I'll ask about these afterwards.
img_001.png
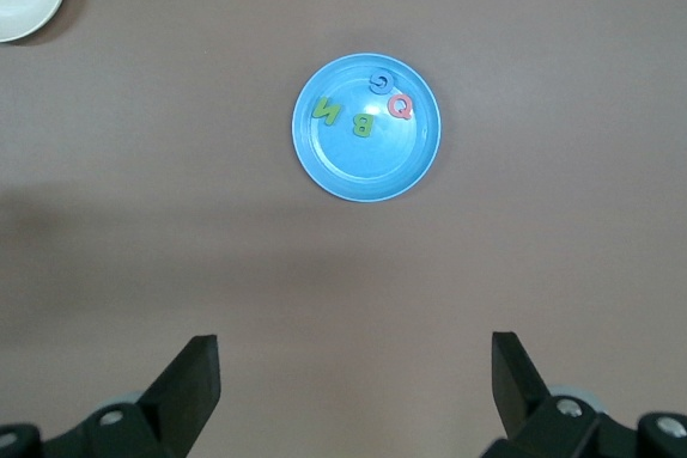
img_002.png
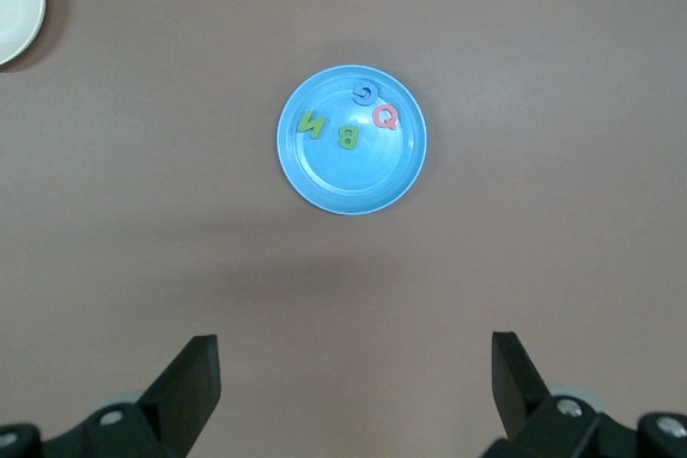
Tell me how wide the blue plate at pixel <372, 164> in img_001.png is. Best guess: 199 mm.
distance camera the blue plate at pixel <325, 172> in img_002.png About 634 mm.
